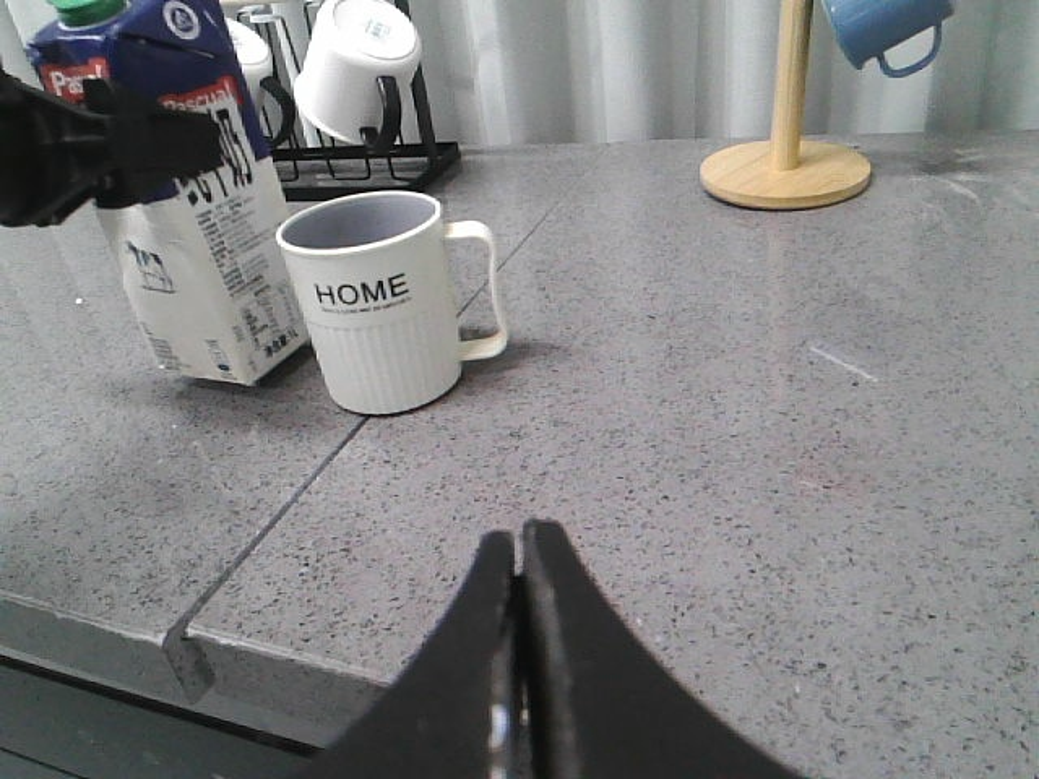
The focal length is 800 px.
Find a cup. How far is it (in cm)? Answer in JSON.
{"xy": [366, 255], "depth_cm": 37.2}
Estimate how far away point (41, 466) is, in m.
0.423
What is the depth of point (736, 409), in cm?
39.1
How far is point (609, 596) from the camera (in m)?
0.301
